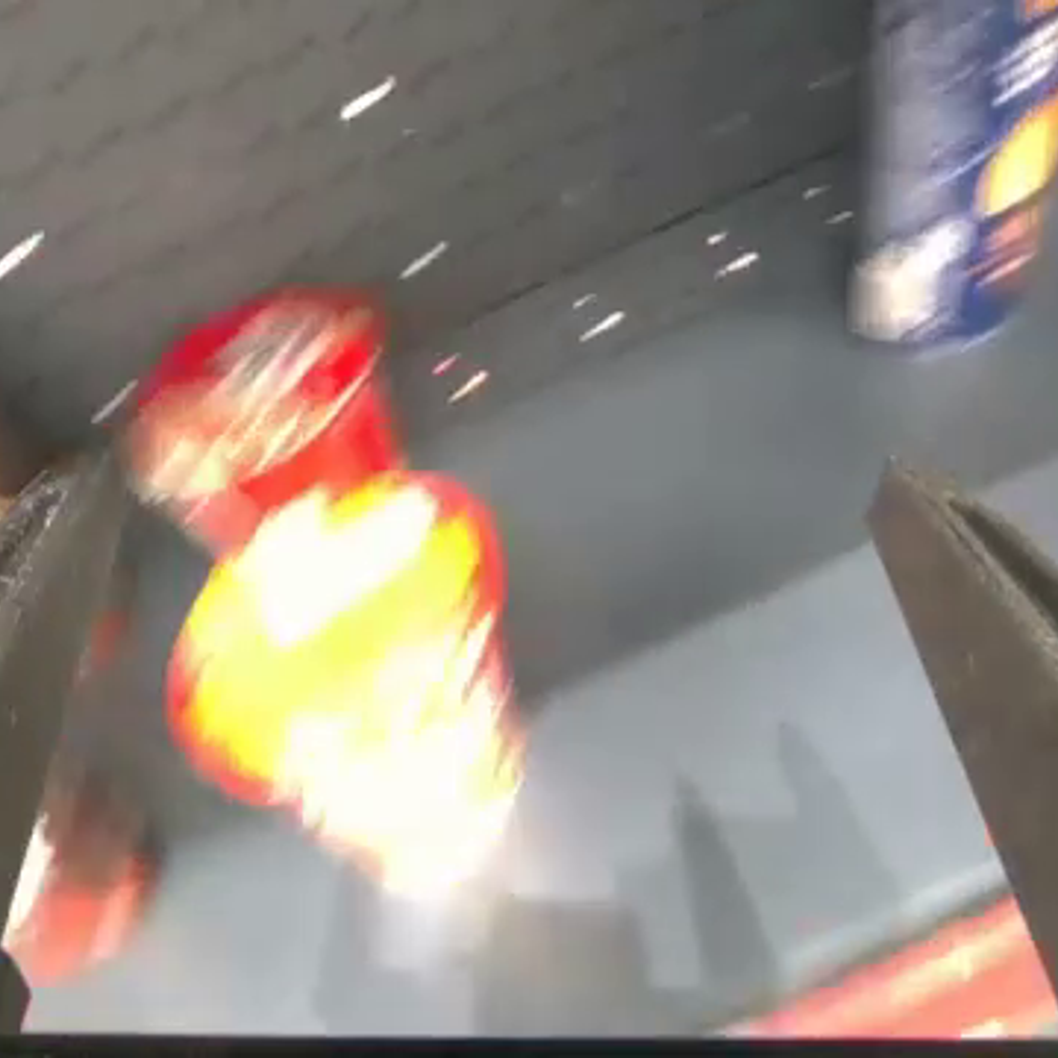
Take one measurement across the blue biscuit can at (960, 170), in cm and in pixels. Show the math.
Actual size ≈ 6.8 cm
Edge pixels: (869, 163), (1050, 177)
Size in pixels = √((1050 − 869)² + (177 − 163)²) = 182 px
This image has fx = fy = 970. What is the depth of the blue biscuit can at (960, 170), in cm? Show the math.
Depth = focal length × actual size / size in pixels = 970 × 6.8 / 182 = 36.2 cm
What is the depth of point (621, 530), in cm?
40.9
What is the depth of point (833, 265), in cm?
48.3
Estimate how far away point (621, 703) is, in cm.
35.4
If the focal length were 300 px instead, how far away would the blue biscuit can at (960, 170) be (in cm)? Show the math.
Depth = focal length × actual size / size in pixels = 300 × 6.8 / 182 = 11.2 cm
